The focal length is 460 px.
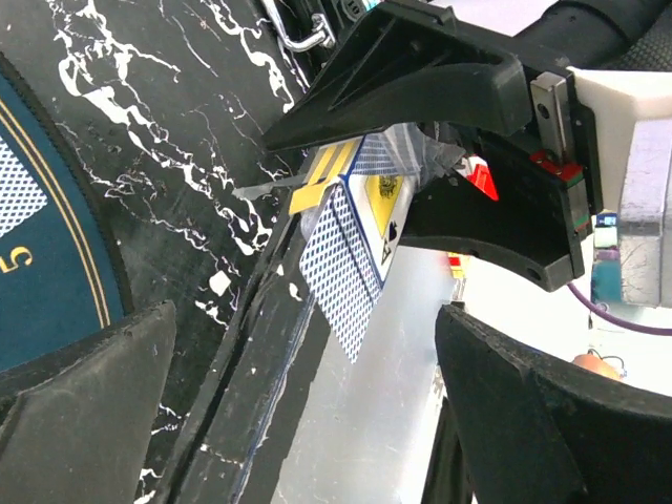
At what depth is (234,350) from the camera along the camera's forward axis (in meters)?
0.39

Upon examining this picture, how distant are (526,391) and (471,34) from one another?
0.13 meters

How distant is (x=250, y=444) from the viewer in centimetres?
40.7

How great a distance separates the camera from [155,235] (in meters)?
0.31

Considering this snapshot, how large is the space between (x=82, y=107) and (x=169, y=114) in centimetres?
6.6

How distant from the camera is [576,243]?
0.614 feet

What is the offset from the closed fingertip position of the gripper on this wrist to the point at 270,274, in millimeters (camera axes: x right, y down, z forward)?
(-51, 2, 279)

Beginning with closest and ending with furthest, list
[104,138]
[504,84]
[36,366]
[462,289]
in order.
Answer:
[36,366]
[504,84]
[104,138]
[462,289]

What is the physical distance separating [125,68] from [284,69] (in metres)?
0.18

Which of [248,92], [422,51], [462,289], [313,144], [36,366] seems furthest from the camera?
[462,289]

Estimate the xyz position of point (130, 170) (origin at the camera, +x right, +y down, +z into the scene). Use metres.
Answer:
(-0.136, -0.054, 0.293)

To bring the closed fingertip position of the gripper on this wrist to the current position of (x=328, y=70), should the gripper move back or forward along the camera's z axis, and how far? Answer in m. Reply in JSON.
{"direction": "forward", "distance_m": 0.056}

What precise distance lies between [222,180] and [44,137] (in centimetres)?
14.3

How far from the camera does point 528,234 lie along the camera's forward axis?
204 millimetres

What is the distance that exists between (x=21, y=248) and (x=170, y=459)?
0.19 m

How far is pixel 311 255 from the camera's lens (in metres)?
0.16

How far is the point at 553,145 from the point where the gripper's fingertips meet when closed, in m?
0.11

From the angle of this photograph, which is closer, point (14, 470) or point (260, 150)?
point (14, 470)

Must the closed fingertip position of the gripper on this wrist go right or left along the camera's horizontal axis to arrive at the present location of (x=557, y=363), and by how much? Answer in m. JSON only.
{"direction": "right", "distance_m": 0.056}

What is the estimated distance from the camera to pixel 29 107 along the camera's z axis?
234 millimetres

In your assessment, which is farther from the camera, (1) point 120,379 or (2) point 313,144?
(2) point 313,144

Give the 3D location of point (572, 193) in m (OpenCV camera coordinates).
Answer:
(0.086, -0.021, 0.169)

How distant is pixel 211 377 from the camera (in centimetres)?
36.2

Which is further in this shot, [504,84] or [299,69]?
[299,69]

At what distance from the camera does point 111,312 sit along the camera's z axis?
0.914ft

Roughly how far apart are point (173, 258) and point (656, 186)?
0.948 feet

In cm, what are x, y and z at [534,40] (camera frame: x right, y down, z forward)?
(7.8, -8.3, 18.1)
